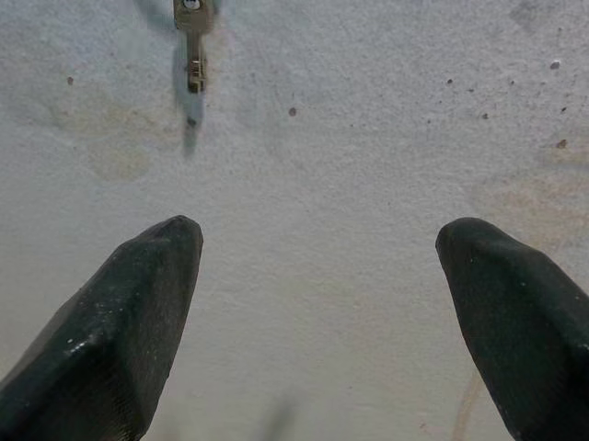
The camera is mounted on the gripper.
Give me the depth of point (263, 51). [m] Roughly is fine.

Depth: 0.17 m.

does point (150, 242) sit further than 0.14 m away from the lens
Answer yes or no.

no

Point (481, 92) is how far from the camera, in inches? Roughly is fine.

Depth: 6 in.

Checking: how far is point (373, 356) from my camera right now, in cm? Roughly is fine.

26 cm or so.

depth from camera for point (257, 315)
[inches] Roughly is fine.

About 10 in from the camera.

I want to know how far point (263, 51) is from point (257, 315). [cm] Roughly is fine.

Approximately 17 cm.

